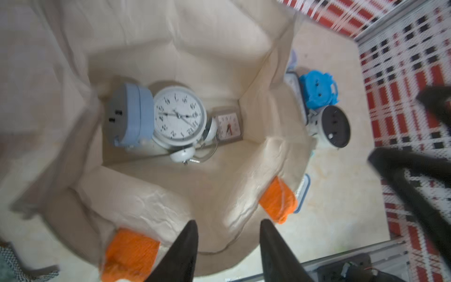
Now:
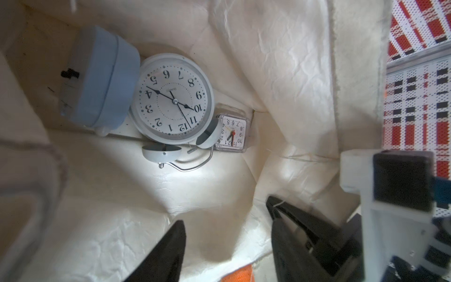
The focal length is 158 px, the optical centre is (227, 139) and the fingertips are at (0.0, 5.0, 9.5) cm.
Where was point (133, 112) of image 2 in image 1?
[156, 134]
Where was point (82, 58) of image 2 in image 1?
[121, 104]
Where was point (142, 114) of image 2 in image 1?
[162, 132]
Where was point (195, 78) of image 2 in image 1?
[186, 96]
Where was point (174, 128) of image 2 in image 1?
[184, 133]
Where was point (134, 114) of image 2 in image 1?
[157, 135]
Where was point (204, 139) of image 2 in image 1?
[206, 134]
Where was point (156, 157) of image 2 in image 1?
[179, 157]
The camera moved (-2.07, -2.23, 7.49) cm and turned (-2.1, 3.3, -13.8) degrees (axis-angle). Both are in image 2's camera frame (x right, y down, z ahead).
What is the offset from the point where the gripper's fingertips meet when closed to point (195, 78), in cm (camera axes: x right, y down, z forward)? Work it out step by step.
In image 1: (186, 96)
Lens distortion: small
With the camera's turn undone = (186, 96) rotated by (2.1, -3.3, 13.8) degrees = (188, 79)
Shift in x = 188 - 195 = -7 px, too small to triangulate
Depth ≈ 22.1 cm
Right of the camera ≈ -4.5 cm
Down from the camera ≈ -7.9 cm
Offset = (right, down, depth) - fingertips = (-4.5, -7.9, 22.1) - (0.0, 5.0, 9.5) = (-4.5, -12.9, 12.6) cm
Between the fingers? no
